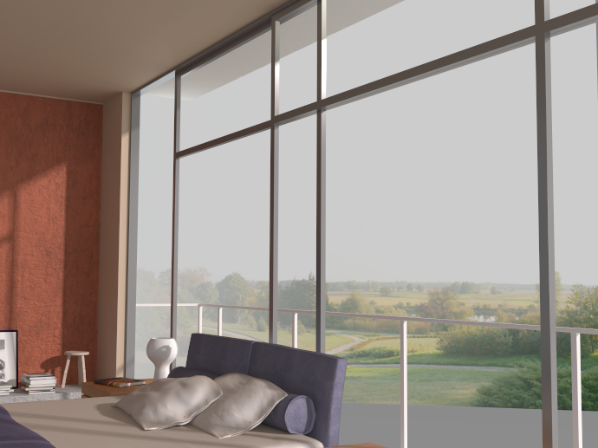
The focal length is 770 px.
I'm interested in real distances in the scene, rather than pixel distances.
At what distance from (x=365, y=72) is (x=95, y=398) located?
817 inches

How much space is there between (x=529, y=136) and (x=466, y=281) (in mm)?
4772

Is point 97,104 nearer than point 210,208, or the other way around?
point 97,104

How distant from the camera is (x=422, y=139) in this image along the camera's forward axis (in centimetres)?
2402

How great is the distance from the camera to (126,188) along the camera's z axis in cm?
741

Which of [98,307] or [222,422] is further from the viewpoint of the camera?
[98,307]

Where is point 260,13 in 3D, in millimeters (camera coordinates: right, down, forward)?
(-268, -1455, 5306)

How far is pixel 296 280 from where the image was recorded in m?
24.1

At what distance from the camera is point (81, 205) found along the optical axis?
7.74 m

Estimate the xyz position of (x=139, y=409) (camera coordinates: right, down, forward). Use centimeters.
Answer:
(-84, 97, 399)

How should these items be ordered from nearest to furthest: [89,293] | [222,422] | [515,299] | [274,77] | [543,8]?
[543,8]
[222,422]
[274,77]
[89,293]
[515,299]

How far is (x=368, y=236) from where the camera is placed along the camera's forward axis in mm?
23978

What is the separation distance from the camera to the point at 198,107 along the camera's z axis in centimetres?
2491

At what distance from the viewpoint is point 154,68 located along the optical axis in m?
6.66

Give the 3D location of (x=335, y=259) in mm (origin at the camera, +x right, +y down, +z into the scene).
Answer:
(1136, 1106, 24026)

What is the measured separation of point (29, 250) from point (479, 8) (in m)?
19.9

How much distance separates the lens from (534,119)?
23.7 meters

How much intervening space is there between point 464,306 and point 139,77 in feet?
59.6

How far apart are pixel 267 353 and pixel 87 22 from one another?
2.81 m

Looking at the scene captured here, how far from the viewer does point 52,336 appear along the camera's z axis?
295 inches

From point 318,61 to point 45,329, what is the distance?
4250mm

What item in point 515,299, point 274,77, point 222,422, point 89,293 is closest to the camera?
point 222,422

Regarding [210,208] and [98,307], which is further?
[210,208]
